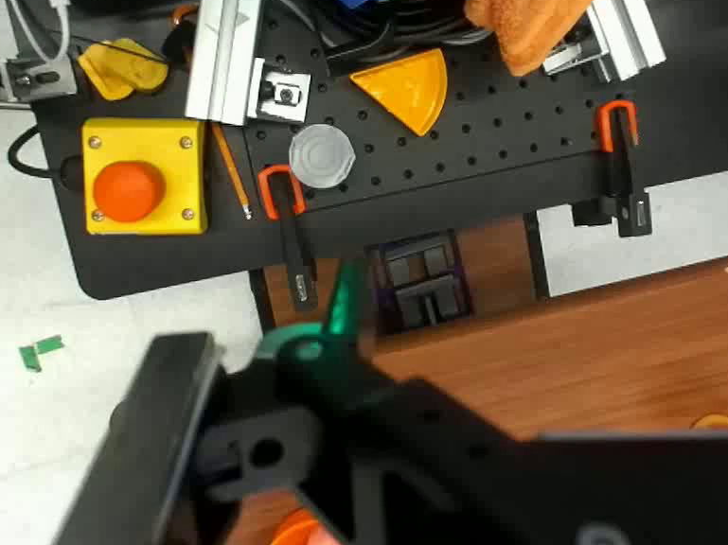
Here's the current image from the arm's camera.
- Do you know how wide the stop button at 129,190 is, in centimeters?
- 7.7 cm
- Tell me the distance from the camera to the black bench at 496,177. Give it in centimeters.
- 53.0 cm
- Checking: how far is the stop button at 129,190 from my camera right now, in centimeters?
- 44.3 cm
